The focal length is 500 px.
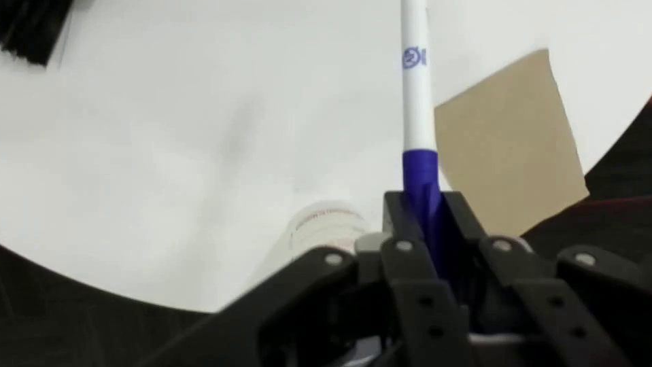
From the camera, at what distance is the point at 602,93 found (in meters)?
0.41

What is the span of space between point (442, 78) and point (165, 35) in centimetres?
19.8

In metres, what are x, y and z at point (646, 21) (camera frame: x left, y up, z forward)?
(-0.251, 0.127, 0.384)

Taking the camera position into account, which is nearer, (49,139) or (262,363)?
(262,363)

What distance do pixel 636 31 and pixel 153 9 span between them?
360 millimetres

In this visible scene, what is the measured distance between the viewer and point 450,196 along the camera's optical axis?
160mm

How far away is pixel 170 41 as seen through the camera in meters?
0.32

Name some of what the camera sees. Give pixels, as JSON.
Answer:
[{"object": "pen", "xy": [416, 94]}]

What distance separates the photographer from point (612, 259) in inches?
4.71

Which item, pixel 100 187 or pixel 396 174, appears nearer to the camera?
pixel 100 187

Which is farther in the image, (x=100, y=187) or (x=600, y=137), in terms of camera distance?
(x=600, y=137)

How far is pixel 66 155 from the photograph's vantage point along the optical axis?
13.52 inches

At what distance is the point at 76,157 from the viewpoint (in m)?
0.34

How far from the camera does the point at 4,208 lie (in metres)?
0.35

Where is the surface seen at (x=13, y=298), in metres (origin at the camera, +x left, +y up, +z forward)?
(0.811, -0.297, 1.313)

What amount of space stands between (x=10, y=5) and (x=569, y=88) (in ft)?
1.29

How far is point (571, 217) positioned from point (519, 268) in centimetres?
161.1

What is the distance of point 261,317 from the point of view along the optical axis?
3.93 inches
